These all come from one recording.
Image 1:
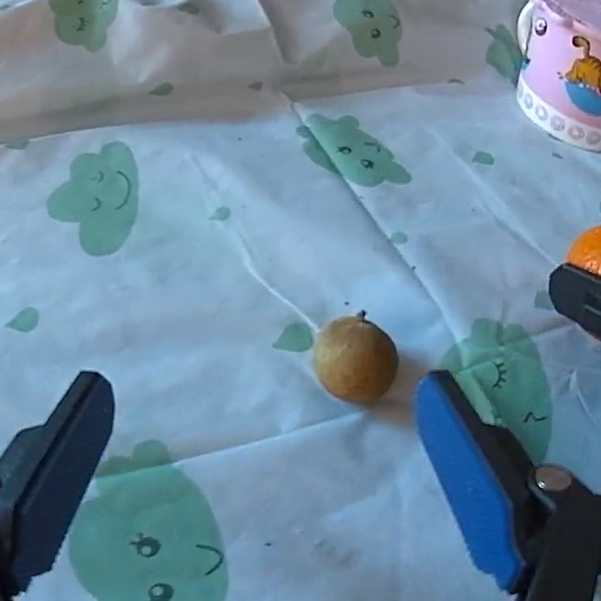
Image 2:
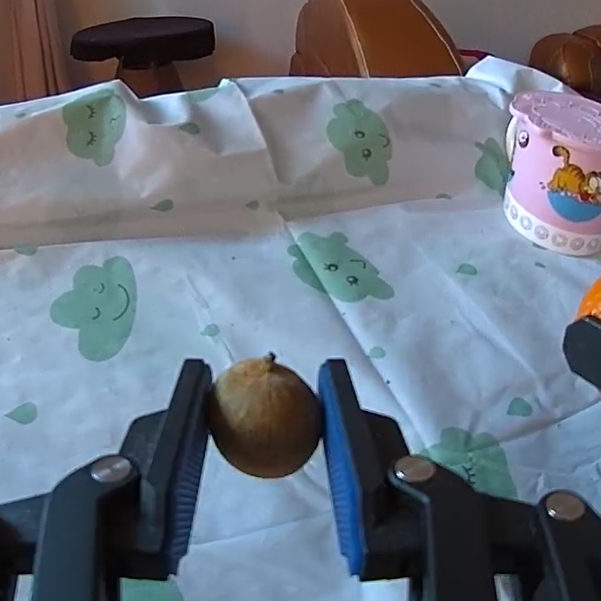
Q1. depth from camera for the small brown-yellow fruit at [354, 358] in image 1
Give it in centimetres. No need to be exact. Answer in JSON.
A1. {"value_cm": 14}

